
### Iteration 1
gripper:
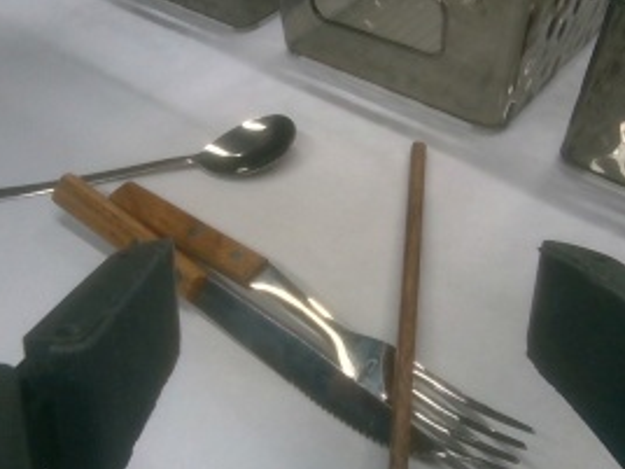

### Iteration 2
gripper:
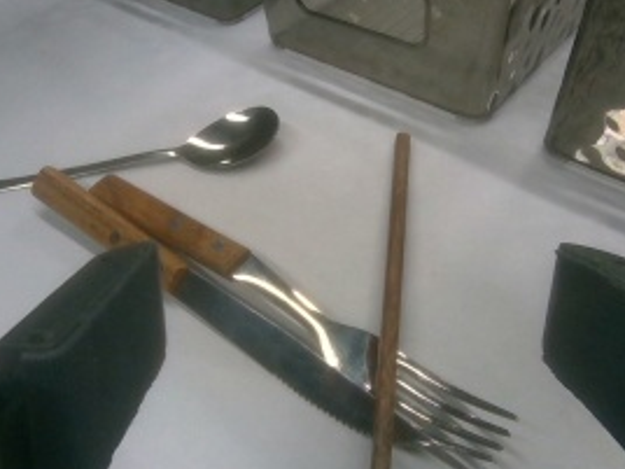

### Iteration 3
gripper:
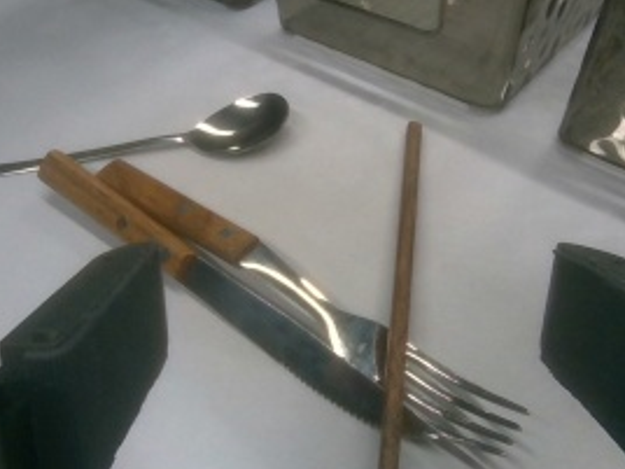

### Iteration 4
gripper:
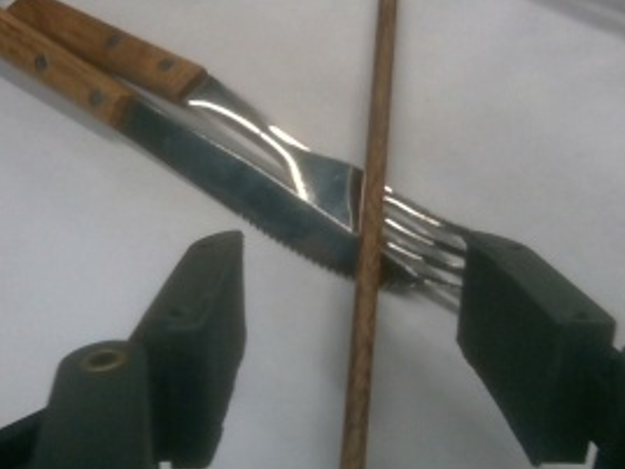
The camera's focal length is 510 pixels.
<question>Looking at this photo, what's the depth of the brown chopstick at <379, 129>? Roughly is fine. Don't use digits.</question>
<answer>sixteen centimetres</answer>
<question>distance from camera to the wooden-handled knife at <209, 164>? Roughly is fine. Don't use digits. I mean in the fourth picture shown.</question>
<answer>fifteen centimetres</answer>
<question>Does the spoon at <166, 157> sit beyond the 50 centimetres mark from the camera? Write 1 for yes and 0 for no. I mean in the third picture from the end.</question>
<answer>0</answer>
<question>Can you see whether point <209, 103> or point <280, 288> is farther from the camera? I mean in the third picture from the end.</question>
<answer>point <209, 103></answer>
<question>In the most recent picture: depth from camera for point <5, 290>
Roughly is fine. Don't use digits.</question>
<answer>fifteen centimetres</answer>
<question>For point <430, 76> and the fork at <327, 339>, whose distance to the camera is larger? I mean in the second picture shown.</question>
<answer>point <430, 76></answer>
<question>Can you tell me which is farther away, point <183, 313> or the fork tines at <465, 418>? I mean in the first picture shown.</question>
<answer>point <183, 313></answer>
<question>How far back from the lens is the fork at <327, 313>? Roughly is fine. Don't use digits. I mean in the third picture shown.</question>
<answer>eighteen centimetres</answer>
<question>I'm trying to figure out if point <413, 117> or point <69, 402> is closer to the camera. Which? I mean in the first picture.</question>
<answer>point <69, 402></answer>
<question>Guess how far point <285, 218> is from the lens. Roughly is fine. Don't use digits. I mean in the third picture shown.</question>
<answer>twenty-two centimetres</answer>
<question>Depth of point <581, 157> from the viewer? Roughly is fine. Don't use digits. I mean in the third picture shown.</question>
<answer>twenty-two centimetres</answer>
